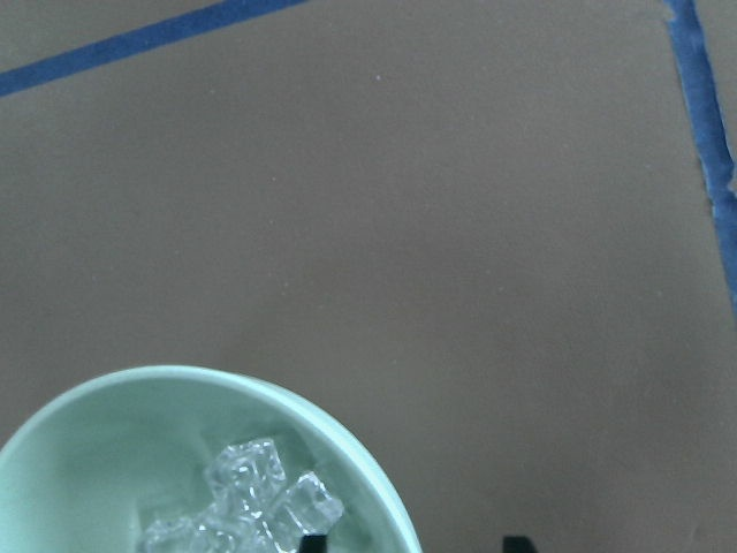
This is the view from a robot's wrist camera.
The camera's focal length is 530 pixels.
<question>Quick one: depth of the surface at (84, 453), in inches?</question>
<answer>6.4 inches</answer>
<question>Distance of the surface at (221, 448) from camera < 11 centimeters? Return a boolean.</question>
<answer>false</answer>
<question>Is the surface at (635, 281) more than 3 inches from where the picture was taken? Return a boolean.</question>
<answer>true</answer>
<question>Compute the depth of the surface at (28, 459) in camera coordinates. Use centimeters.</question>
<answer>15.2 centimeters</answer>
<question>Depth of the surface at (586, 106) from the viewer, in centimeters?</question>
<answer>17.4 centimeters</answer>
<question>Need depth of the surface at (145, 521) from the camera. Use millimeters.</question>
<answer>182 millimeters</answer>
